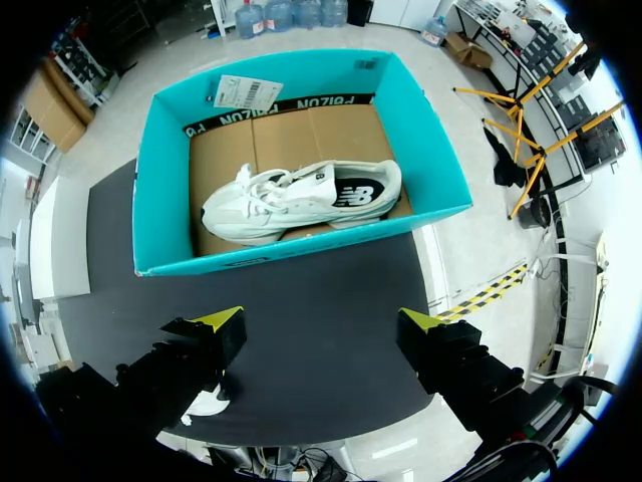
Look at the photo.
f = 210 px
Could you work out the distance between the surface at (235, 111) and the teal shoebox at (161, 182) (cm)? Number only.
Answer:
19.1
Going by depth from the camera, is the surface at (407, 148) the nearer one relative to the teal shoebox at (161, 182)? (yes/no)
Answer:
No.
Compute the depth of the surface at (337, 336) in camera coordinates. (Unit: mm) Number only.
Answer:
324
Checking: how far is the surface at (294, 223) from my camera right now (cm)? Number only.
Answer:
26.3
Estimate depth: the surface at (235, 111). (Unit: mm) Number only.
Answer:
326
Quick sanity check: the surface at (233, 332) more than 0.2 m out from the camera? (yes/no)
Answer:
No.
